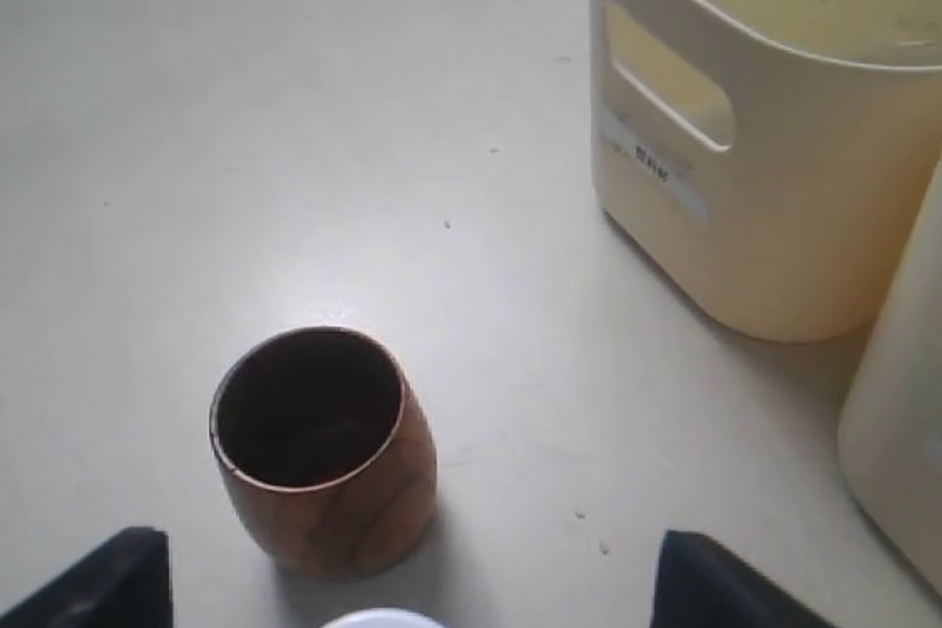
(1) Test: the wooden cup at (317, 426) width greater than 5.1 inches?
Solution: no
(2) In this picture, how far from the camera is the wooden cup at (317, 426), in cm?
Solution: 31 centimeters
